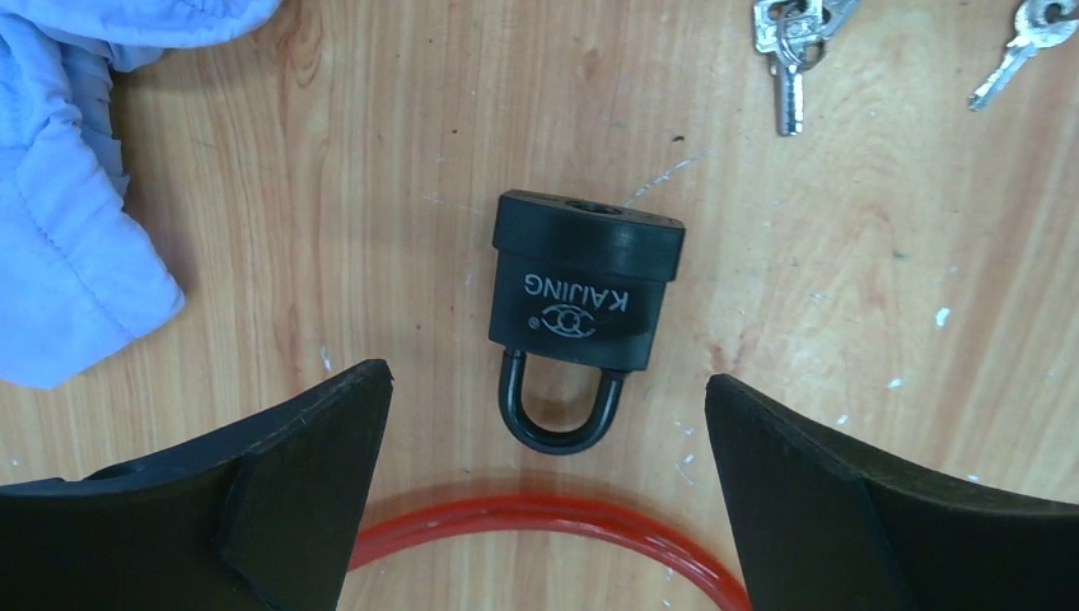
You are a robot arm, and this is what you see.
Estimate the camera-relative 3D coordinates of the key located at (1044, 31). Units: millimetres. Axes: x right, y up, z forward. (141, 80, 155)
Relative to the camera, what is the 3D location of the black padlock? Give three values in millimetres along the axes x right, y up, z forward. (12, 17, 162)
